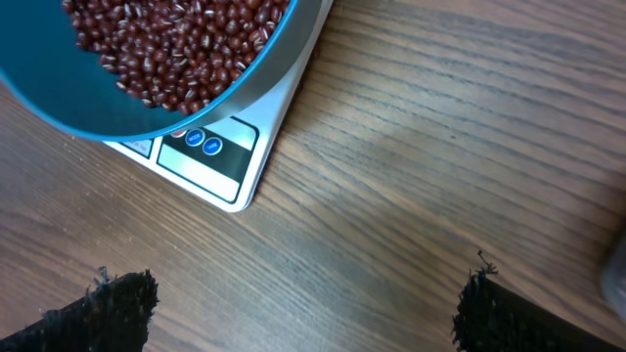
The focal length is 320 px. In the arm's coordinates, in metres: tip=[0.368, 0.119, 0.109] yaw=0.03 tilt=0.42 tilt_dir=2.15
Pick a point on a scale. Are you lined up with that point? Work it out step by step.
Scale: at (209, 157)
Going straight down, the gripper lands at: (351, 216)
Gap right in the image ≈ -0.093 m
Gap up in the image ≈ 0.038 m
Image right, in the arm's axes = (cos(yaw), sin(yaw)) = (cos(0.03), sin(0.03)) = (1.000, 0.030)
Image up, in the arm's axes = (-sin(yaw), cos(yaw)) = (-0.030, 1.000)
Move = gap right × image right + gap up × image up = -0.093 × (1.000, 0.030) + 0.038 × (-0.030, 1.000) = (-0.094, 0.035) m
Target = tip + move = (0.368, 0.119) + (-0.094, 0.035) = (0.274, 0.154) m
Length of the move = √((-0.094)² + 0.035²) = 0.100 m
Lined up (within 0.02 m)? 0.100 ≥ 0.02, so no
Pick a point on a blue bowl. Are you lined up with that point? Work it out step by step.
Blue bowl: at (55, 76)
Going straight down, the gripper lands at: (351, 216)
Gap right in the image ≈ -0.137 m
Gap up in the image ≈ 0.078 m
Image right, in the arm's axes = (cos(yaw), sin(yaw)) = (cos(0.03), sin(0.03)) = (1.000, 0.030)
Image up, in the arm's axes = (-sin(yaw), cos(yaw)) = (-0.030, 1.000)
Move = gap right × image right + gap up × image up = -0.137 × (1.000, 0.030) + 0.078 × (-0.030, 1.000) = (-0.139, 0.074) m
Target = tip + move = (0.368, 0.119) + (-0.139, 0.074) = (0.229, 0.193) m
Length of the move = √((-0.139)² + 0.074²) = 0.157 m
Lined up (within 0.02 m)? 0.157 ≥ 0.02, so no
